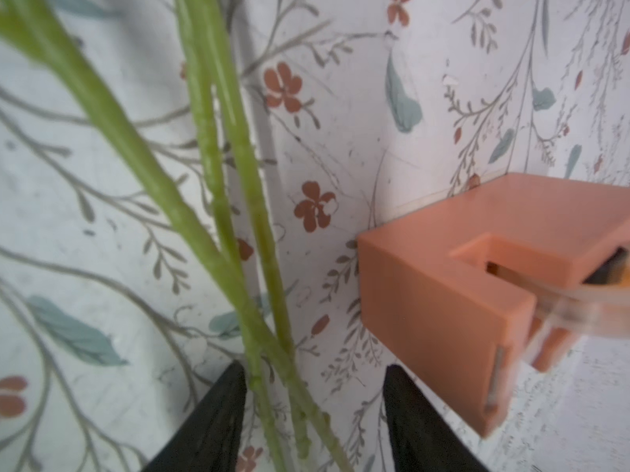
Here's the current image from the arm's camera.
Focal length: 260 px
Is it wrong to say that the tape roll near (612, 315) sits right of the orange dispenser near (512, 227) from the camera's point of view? no
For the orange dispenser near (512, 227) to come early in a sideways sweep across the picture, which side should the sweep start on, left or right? right
